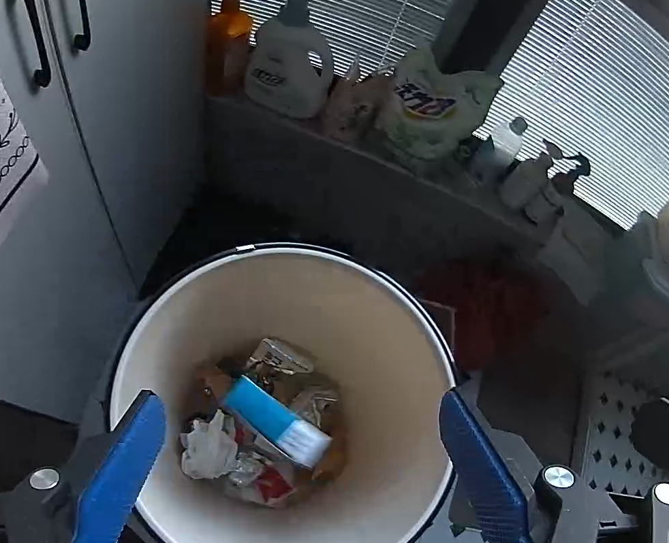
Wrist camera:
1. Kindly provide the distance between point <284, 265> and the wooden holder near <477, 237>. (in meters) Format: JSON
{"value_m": null}
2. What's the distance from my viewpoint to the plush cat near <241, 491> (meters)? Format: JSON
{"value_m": null}
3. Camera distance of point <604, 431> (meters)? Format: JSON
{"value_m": 1.099}
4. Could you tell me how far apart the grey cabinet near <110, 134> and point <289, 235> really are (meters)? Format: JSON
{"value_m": 0.622}
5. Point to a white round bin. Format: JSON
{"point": [389, 338]}
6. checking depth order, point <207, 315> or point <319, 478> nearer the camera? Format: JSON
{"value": "point <207, 315>"}
